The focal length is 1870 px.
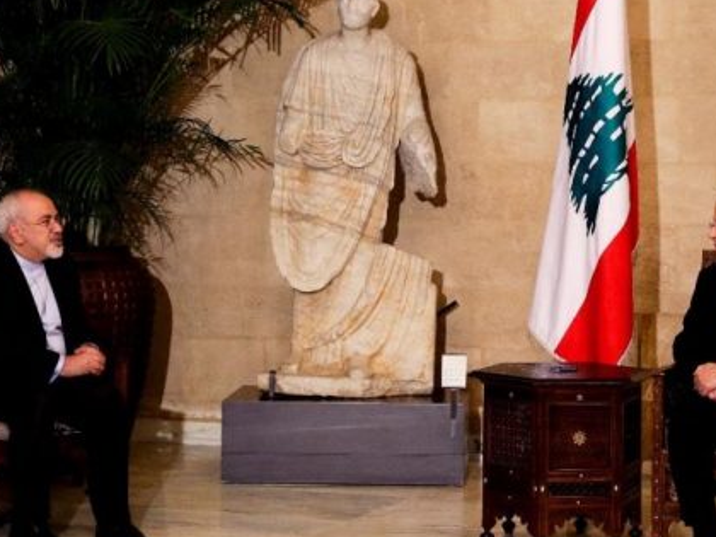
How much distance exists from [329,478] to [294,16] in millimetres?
2229

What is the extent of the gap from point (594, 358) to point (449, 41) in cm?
186

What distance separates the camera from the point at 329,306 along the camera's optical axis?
8514 millimetres

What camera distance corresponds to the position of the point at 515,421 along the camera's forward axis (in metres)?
6.81

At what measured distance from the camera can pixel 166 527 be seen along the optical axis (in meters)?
7.31

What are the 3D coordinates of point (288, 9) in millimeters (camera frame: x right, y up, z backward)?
(-328, 1232, -8917)

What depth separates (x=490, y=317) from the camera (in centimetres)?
913

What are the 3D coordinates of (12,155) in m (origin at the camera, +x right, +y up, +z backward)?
(-1.62, 0.53, -8.82)

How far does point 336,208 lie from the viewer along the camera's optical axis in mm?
8450

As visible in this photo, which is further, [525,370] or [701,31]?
[701,31]

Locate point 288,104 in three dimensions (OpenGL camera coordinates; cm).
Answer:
(-31, 74, -851)

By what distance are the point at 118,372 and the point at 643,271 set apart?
285 cm

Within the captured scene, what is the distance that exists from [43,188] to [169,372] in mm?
1445

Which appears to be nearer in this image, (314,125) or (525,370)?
(525,370)

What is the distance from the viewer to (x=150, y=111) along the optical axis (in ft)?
29.0

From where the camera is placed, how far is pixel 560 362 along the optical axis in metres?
7.52

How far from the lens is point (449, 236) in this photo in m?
9.16

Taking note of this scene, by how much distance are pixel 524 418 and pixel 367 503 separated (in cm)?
127

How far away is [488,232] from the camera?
9.09 m

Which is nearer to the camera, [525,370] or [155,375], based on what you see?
[525,370]

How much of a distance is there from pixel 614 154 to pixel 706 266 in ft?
3.62
